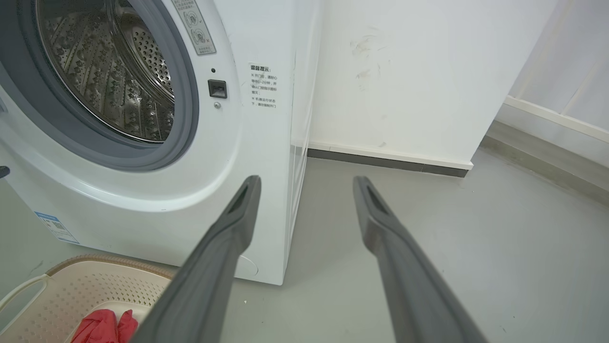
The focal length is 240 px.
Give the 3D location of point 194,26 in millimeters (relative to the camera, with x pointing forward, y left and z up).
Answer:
(256, 121, 157)

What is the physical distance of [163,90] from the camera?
70.5 cm

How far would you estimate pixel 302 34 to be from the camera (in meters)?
0.271

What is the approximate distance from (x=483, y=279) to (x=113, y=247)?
3.160 ft

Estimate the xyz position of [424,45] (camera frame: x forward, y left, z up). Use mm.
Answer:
(713, -376, 378)

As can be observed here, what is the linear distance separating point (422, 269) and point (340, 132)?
89.5 cm

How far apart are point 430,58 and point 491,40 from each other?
173 mm

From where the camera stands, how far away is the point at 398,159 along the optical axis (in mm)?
954

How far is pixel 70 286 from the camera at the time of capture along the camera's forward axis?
436 mm

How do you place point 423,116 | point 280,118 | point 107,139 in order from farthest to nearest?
point 423,116, point 107,139, point 280,118

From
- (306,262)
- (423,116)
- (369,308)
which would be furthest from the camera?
(423,116)

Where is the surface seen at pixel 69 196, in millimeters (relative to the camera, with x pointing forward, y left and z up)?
(450, 469, -58)

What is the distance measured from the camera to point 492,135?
1.162 m

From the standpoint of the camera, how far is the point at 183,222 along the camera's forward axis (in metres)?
0.444

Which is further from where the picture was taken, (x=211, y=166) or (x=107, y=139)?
(x=107, y=139)

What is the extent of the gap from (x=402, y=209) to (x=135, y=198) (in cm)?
76.8

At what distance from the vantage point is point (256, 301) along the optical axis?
543 mm

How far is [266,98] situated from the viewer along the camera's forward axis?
0.274m

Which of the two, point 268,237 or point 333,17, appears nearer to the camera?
point 268,237

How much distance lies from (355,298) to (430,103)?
681mm

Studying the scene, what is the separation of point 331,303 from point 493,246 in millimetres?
552

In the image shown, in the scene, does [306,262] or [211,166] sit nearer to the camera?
[211,166]

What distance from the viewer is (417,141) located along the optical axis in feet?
2.976
